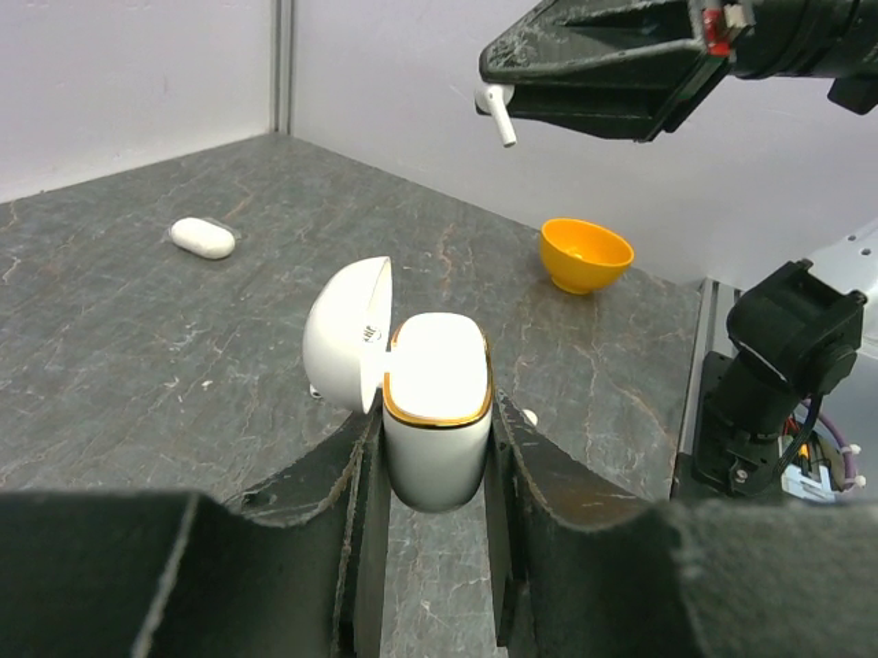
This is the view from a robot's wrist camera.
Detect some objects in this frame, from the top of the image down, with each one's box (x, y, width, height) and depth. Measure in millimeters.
- yellow bowl: [541, 218, 94, 77], 672 mm
- white oval object: [169, 218, 67, 41], 540 mm
- white oval object: [383, 313, 110, 200], 110 mm

